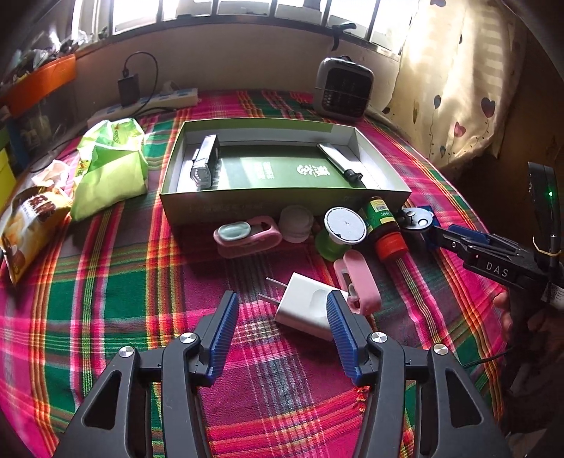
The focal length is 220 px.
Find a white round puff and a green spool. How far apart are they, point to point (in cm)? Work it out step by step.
White round puff: at (298, 218), depth ≈ 17.1 cm
Green spool: at (344, 226), depth ≈ 15.5 cm
Gap across the image ≈ 3.3 cm
Depth gap = 17.1 - 15.5 = 1.6 cm
Straight-line distance = sqrt(gap across the image^2 + depth gap^2) = sqrt(3.3^2 + 1.6^2) = 3.7 cm
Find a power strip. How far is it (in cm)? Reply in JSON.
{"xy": [154, 103], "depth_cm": 31.5}
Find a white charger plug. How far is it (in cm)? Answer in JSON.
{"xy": [307, 307], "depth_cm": 12.5}
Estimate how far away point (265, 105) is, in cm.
38.7
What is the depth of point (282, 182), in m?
0.222
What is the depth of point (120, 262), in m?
0.140
